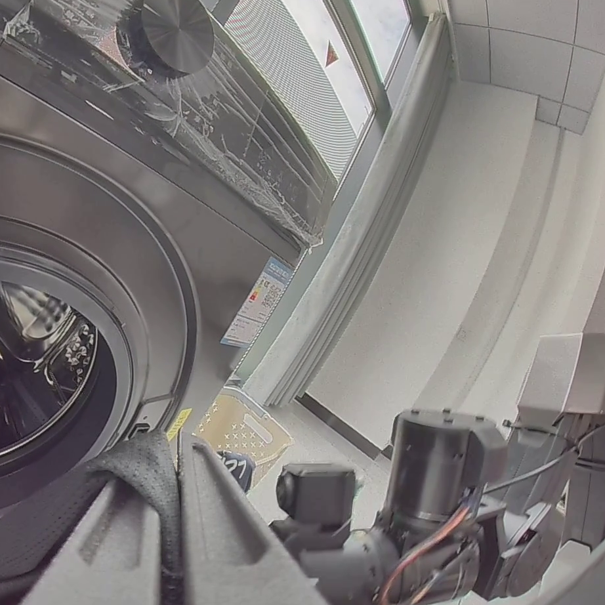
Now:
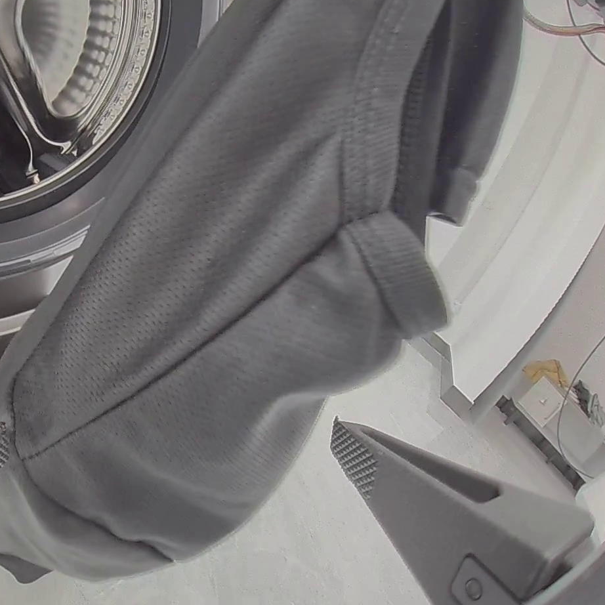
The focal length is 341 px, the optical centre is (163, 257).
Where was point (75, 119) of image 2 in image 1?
[46, 342]
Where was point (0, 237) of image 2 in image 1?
out of view
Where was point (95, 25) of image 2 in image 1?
hidden
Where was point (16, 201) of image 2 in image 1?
out of view
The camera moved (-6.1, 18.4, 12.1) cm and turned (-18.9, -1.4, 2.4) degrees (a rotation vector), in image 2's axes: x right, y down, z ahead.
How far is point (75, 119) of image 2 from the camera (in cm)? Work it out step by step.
In image 1: (46, 342)
Lens distortion: too large to triangulate
Estimated depth ≈ 52.0 cm
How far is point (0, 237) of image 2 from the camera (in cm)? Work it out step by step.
In image 1: out of view, so can't triangulate
Estimated depth ≈ 24.8 cm
